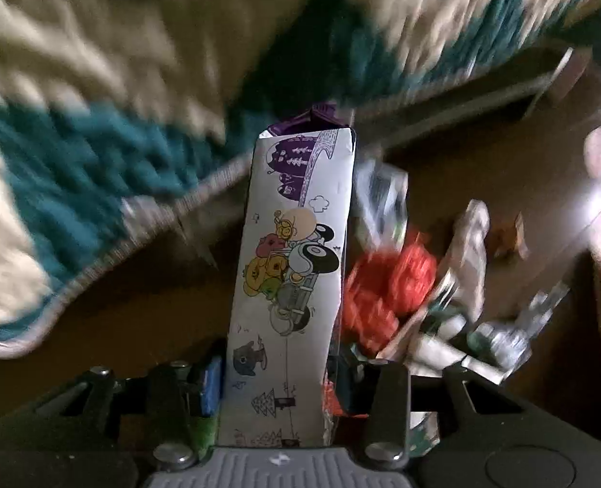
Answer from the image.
depth from camera for the crumpled red wrapper
Use millimeters. Return JSON.

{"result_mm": 365}

